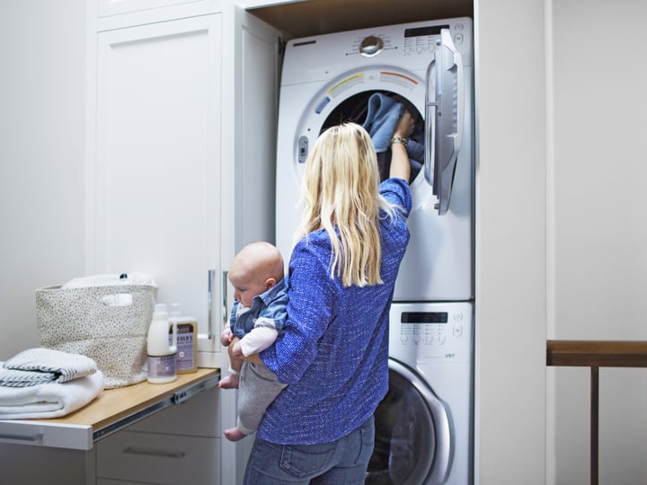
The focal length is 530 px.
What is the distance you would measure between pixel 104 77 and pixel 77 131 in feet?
0.73

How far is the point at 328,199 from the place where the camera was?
4.59 feet

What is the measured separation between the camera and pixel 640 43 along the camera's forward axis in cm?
222

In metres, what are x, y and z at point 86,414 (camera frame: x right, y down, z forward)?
(-0.60, 0.44, 1.35)

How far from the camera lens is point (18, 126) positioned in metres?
1.76

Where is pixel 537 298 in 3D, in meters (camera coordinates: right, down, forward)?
(0.60, 0.16, 1.49)

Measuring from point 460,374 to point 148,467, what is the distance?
113 centimetres

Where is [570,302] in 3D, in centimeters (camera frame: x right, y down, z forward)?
(105, 25, 226)

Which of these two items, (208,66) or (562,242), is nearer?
(208,66)

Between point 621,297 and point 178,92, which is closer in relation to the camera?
point 178,92

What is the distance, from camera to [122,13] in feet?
6.34

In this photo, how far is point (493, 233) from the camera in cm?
152

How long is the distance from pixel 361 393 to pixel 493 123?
2.76ft

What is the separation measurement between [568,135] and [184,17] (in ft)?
5.32

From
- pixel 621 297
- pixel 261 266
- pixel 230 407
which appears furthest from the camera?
pixel 621 297

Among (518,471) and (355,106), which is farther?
(355,106)

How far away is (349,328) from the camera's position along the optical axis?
1.35 metres

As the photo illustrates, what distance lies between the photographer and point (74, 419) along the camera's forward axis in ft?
4.27

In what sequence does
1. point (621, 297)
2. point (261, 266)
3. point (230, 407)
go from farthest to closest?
1. point (621, 297)
2. point (230, 407)
3. point (261, 266)

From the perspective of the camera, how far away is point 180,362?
176 centimetres

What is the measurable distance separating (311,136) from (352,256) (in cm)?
78

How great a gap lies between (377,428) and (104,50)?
1.67 meters

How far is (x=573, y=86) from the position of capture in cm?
227
